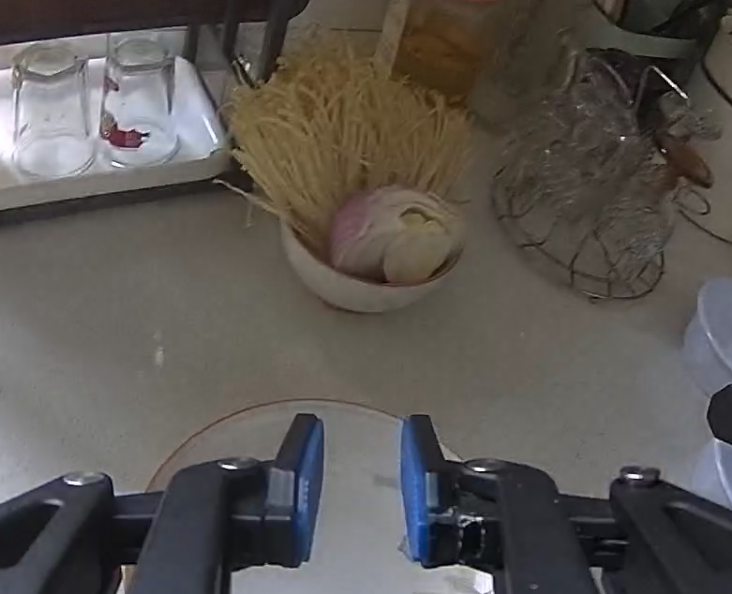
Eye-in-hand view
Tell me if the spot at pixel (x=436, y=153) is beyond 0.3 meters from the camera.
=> Yes.
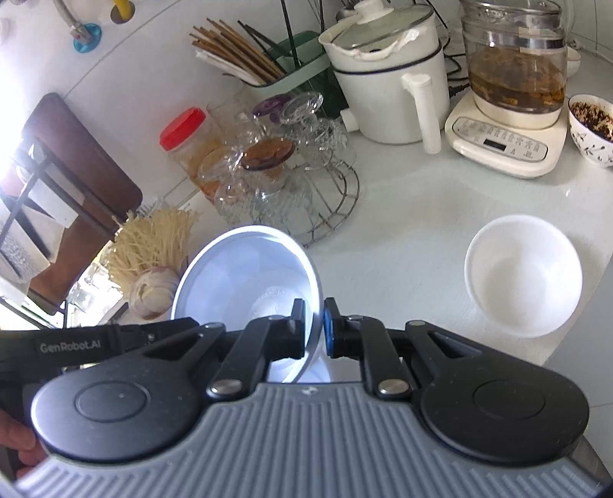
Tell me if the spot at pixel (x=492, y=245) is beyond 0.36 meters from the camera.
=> No.
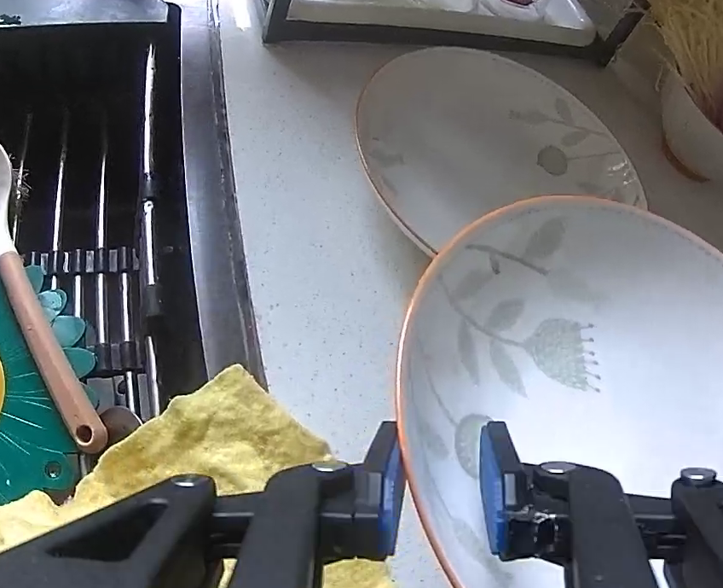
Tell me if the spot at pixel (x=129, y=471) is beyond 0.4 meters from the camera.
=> No.
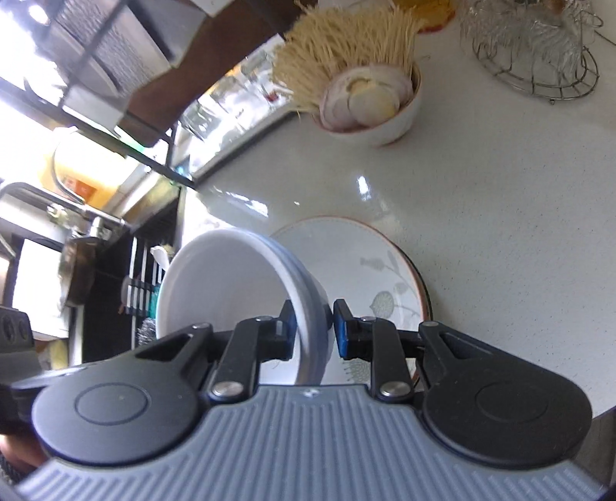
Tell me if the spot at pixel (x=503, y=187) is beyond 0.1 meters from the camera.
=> Yes.
